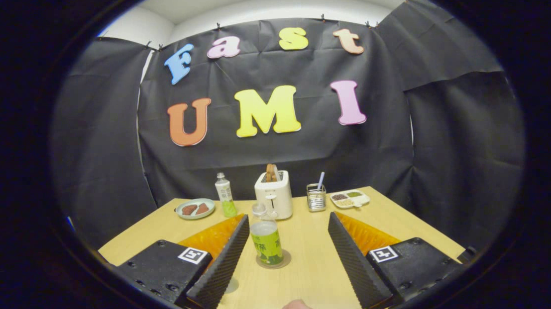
[request] Let me check the distance from the surface at column 349, row 211 to the coaster at column 285, row 260.
Options: 0.342 meters | 0.161 meters
[reply] 0.342 meters
[request] Give an estimate of the distance between the surface at column 200, row 212 and the surface at column 364, row 130.
Options: 2.523 meters | 0.945 meters | 0.579 meters | 1.544 meters
[reply] 0.945 meters
[request] Camera distance of the surface at column 253, row 42?
Options: 1.511 meters | 0.750 meters | 1.065 meters | 0.529 meters
[reply] 0.750 meters
